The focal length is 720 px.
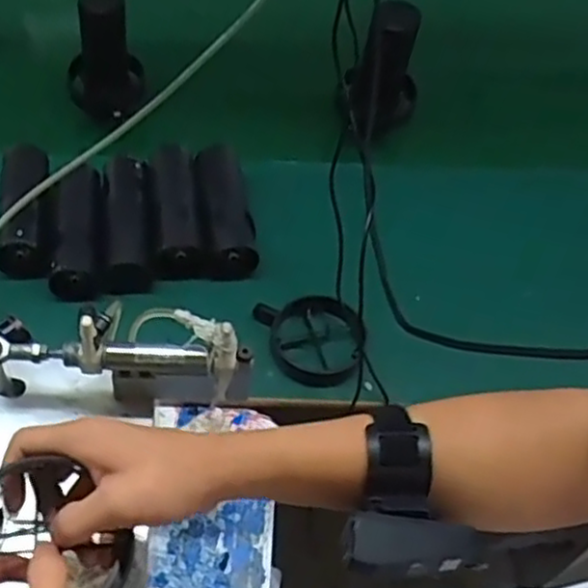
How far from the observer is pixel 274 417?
729mm

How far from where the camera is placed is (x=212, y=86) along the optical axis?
41.54 inches

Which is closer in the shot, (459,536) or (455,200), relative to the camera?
(459,536)

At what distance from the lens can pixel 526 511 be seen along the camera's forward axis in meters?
0.41

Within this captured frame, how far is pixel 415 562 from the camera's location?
38.3 centimetres

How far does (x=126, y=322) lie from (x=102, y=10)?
0.39 metres

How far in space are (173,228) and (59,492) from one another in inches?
16.12

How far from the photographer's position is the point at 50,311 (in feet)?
2.50

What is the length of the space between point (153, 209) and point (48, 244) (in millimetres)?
122

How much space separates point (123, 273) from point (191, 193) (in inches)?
4.69

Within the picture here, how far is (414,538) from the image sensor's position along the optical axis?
386 mm

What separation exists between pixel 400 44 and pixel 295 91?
0.19m

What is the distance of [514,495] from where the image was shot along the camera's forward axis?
1.340 feet

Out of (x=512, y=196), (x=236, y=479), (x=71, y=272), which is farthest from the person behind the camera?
(x=512, y=196)

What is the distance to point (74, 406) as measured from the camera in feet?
1.76

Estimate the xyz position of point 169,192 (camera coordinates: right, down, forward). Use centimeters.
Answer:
(-14.2, -11.3, 80.7)

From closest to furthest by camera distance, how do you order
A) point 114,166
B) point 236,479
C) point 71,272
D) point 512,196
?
point 236,479 < point 71,272 < point 114,166 < point 512,196

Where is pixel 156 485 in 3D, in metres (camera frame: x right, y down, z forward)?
(-0.074, 0.103, 0.372)

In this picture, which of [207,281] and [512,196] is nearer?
[207,281]

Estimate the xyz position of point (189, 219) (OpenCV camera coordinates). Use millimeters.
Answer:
(-115, -80, 780)

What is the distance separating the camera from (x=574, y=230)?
1015 mm

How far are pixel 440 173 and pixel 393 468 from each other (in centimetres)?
64.6
